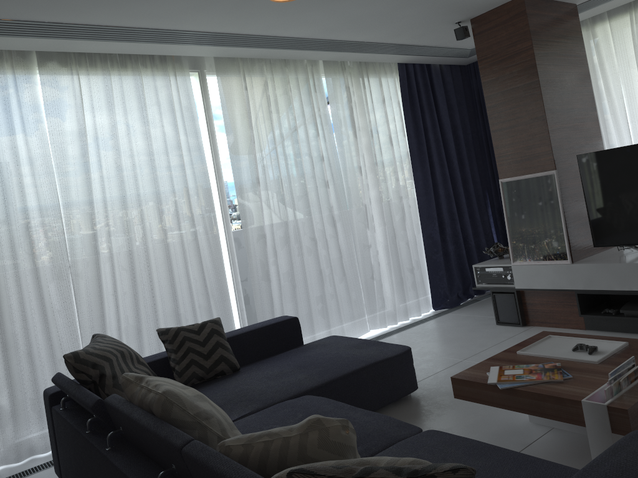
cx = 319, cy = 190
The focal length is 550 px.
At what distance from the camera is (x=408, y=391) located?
328 centimetres

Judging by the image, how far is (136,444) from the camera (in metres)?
2.05

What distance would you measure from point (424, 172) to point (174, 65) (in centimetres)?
276

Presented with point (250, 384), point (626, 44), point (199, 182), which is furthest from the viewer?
point (626, 44)

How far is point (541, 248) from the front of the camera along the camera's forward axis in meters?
4.24

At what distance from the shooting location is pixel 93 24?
131 inches

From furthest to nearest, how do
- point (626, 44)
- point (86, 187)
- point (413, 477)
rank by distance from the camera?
point (626, 44), point (86, 187), point (413, 477)

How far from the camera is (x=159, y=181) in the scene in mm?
4077

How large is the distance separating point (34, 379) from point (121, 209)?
120 centimetres

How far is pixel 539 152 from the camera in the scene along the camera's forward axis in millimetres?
4197

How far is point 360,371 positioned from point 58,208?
7.30 feet

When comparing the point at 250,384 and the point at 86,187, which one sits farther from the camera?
the point at 86,187

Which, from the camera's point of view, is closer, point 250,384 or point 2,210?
point 250,384

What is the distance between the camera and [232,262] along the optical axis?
443 centimetres

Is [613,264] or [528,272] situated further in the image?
[528,272]

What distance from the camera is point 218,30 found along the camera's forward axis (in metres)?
3.79

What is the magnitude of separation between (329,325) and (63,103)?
2.72 m

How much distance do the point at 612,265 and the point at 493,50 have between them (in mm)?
1865

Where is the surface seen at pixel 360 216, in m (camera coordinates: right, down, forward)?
(0.39, 0.25, 5.13)

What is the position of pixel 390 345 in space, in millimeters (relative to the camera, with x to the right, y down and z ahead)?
(457, 986, 3493)

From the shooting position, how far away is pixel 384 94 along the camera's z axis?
5.57 m

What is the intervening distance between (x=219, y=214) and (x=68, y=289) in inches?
50.1

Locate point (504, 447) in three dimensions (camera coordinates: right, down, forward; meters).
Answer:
(0.85, 1.18, 2.52)
